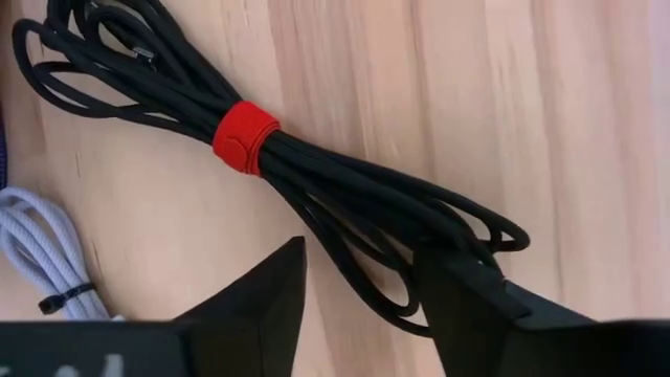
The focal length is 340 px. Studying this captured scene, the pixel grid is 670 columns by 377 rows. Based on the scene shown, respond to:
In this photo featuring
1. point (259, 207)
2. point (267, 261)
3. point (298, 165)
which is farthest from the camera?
point (259, 207)

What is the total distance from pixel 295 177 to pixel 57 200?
11.9 cm

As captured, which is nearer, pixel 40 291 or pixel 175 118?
pixel 175 118

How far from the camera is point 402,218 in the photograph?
11.1 cm

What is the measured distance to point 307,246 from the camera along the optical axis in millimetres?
135

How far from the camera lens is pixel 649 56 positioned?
0.354 feet

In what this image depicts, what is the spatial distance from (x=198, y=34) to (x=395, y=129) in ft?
0.281

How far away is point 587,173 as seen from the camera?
0.115 meters

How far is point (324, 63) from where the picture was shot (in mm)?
126

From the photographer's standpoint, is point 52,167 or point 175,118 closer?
point 175,118

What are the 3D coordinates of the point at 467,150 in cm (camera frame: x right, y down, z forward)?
(4.8, -1.4, 12.1)

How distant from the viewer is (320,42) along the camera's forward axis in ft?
0.410

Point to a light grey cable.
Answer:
(38, 251)

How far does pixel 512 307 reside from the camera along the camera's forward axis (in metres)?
0.062

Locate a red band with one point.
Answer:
[246,136]

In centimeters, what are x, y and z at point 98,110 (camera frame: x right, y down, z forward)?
(-9.1, -3.1, 13.1)

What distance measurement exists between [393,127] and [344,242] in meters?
0.046

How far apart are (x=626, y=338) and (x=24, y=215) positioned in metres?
0.196

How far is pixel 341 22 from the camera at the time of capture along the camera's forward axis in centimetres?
12.3
